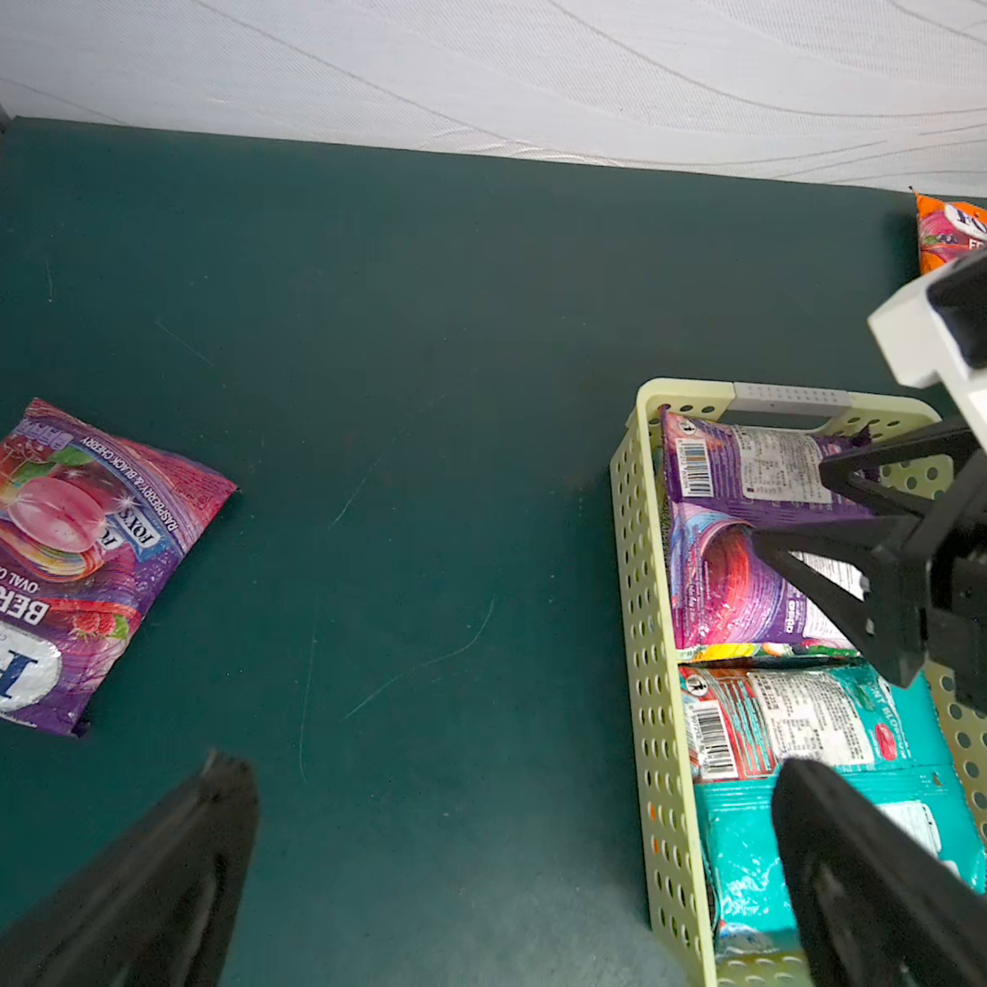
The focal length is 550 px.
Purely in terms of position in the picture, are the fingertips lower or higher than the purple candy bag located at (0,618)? lower
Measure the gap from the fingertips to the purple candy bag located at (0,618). 0.318 m
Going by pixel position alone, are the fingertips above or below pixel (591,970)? above
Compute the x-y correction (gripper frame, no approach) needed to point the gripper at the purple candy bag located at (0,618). 0.259 m to the left, 0.097 m down
